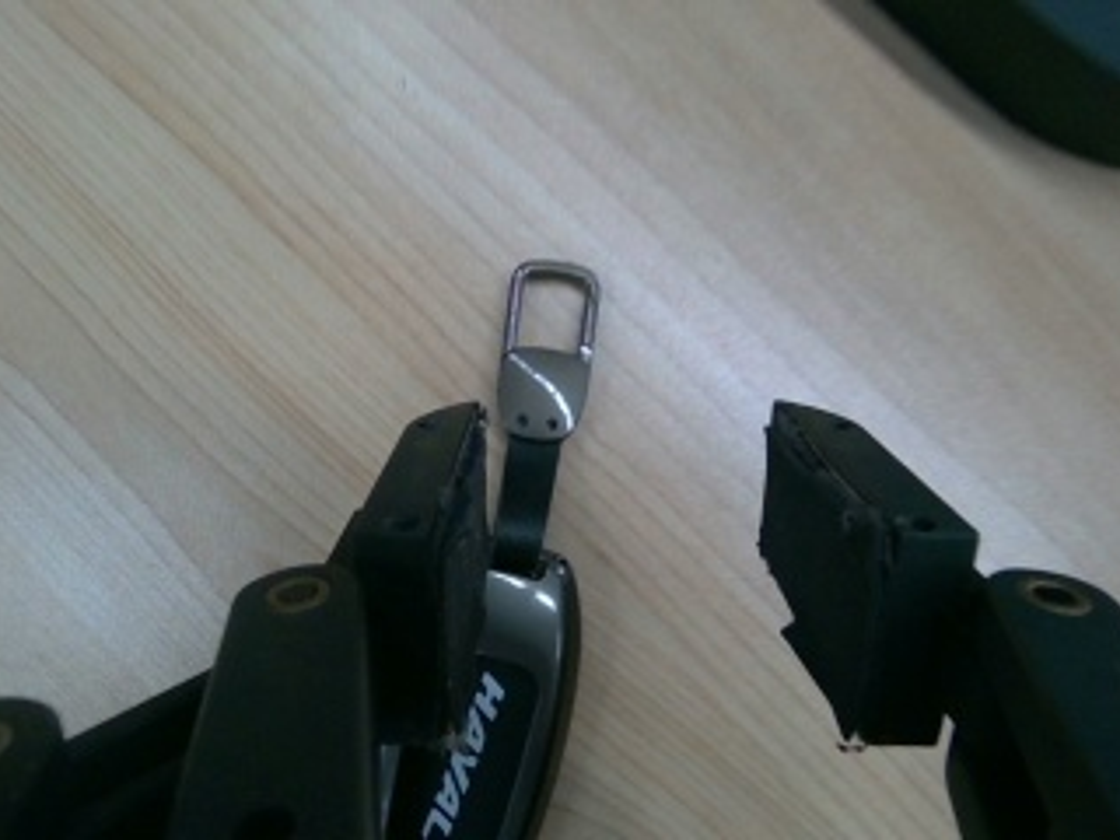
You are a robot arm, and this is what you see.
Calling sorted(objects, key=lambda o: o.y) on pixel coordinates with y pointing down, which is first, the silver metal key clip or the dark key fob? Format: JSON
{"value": "the silver metal key clip"}

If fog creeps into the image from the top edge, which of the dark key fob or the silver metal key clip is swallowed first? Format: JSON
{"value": "the silver metal key clip"}

